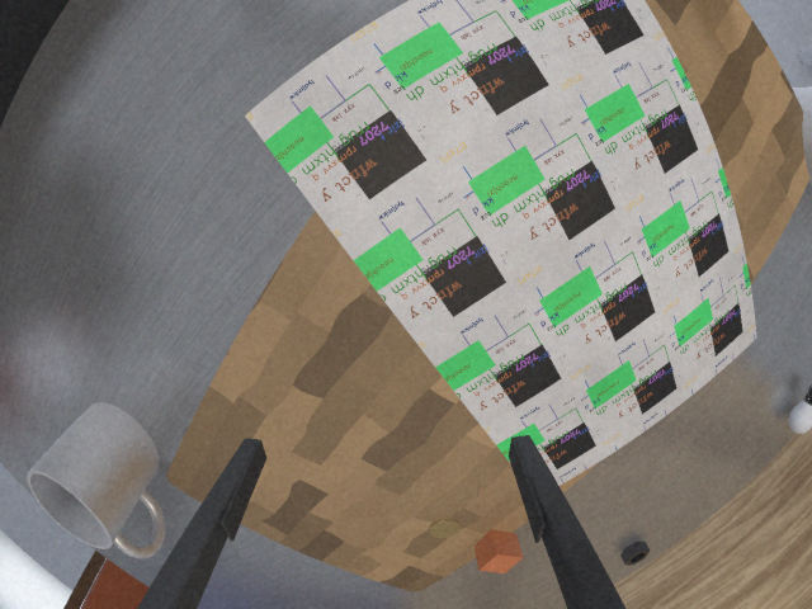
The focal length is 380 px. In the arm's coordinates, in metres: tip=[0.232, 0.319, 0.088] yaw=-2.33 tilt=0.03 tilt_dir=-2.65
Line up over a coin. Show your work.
Coin: pixel (444, 528)
Spot straight below the gripper: (386, 364)
Offset right in the image ≈ 0.035 m
Offset up in the image ≈ -0.142 m
Image right, in the arm's axes = (cos(yaw), sin(yaw)) = (cos(-2.33), sin(-2.33)) = (-0.688, -0.725)
Image up, in the arm's axes = (-sin(yaw), cos(yaw)) = (0.725, -0.688)
Move = offset right × image right + offset up × image up = 0.035 × (-0.688, -0.725) + (-0.142) × (0.725, -0.688) = (-0.127, 0.072) m
Target = tip + move = (0.232, 0.319) + (-0.127, 0.072) = (0.105, 0.391) m
Length of the move = √((-0.127)² + 0.072²) = 0.146 m
Lined up to begin with (within 0.02 m)? 0.146 ≥ 0.02, so no
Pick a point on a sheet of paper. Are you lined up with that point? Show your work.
Sheet of paper: pixel (528, 209)
Spot straight below the gripper: (386, 364)
Offset right in the image ≈ 0.071 m
Offset up in the image ≈ 0.079 m
Image right, in the arm's axes = (cos(yaw), sin(yaw)) = (cos(-2.33), sin(-2.33)) = (-0.688, -0.725)
Image up, in the arm's axes = (-sin(yaw), cos(yaw)) = (0.725, -0.688)
Move = offset right × image right + offset up × image up = 0.071 × (-0.688, -0.725) + 0.079 × (0.725, -0.688) = (0.008, -0.106) m
Target = tip + move = (0.232, 0.319) + (0.008, -0.106) = (0.240, 0.213) m
Length of the move = √(0.008² + (-0.106)²) = 0.106 m
Lined up (within 0.02 m)? 0.106 ≥ 0.02, so no
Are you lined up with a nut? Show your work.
Nut: pixel (635, 552)
Spot straight below the gripper: (386, 364)
Offset right in the image ≈ 0.231 m
Offset up in the image ≈ -0.236 m
Image right, in the arm's axes = (cos(yaw), sin(yaw)) = (cos(-2.33), sin(-2.33)) = (-0.688, -0.725)
Image up, in the arm's axes = (-sin(yaw), cos(yaw)) = (0.725, -0.688)
Move = offset right × image right + offset up × image up = 0.231 × (-0.688, -0.725) + (-0.236) × (0.725, -0.688) = (-0.330, -0.005) m
Target = tip + move = (0.232, 0.319) + (-0.330, -0.005) = (-0.098, 0.314) m
Length of the move = √((-0.330)² + (-0.005)²) = 0.330 m
Lined up (within 0.02 m)? 0.330 ≥ 0.02, so no
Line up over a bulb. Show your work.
Bulb: pixel (802, 414)
Spot straight below the gripper: (386, 364)
Offset right in the image ≈ 0.404 m
Offset up in the image ≈ -0.094 m
Image right, in the arm's axes = (cos(yaw), sin(yaw)) = (cos(-2.33), sin(-2.33)) = (-0.688, -0.725)
Image up, in the arm's axes = (-sin(yaw), cos(yaw)) = (0.725, -0.688)
Move = offset right × image right + offset up × image up = 0.404 × (-0.688, -0.725) + (-0.094) × (0.725, -0.688) = (-0.346, -0.228) m
Target = tip + move = (0.232, 0.319) + (-0.346, -0.228) = (-0.114, 0.091) m
Length of the move = √((-0.346)² + (-0.228)²) = 0.414 m
Lined up to begin with (within 0.02 m)? 0.414 ≥ 0.02, so no
